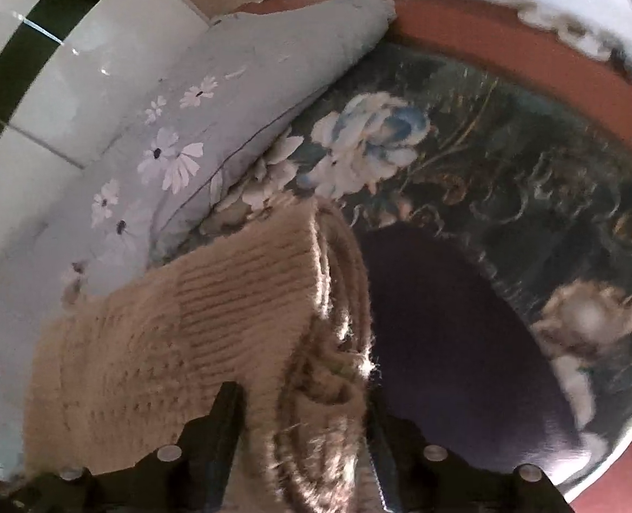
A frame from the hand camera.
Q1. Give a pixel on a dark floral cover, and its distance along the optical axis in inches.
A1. <543, 193>, 11.6 inches

